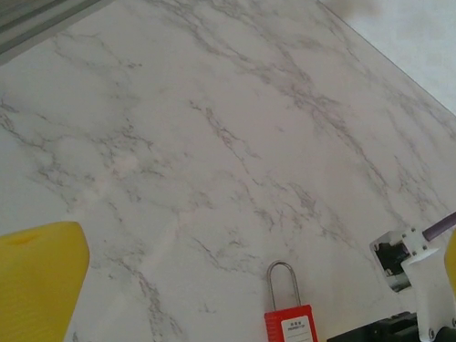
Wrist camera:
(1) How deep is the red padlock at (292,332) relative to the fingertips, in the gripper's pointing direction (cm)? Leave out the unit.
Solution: 10.8
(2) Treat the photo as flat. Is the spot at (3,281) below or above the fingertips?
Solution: Below
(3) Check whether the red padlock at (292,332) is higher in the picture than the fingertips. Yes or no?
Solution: No
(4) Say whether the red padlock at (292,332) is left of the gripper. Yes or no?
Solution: No
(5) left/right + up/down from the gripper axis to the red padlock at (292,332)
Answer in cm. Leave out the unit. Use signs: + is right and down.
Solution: [2.1, 21.9]
